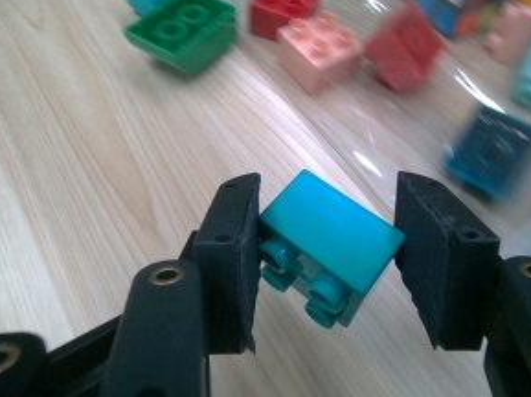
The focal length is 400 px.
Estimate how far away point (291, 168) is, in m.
0.18
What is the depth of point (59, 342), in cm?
13.3
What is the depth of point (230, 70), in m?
0.21
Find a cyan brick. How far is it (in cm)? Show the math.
Position in the image: (329, 232)
Endpoints: (263, 213), (372, 285)
Size in the image = √((372 − 263)² + (285 − 213)²) = 131 px
True size ≈ 2.9 cm
Distance from the camera = focal length × true size ÷ size in the image = 400 × 2.9 ÷ 131 = 8.9 cm
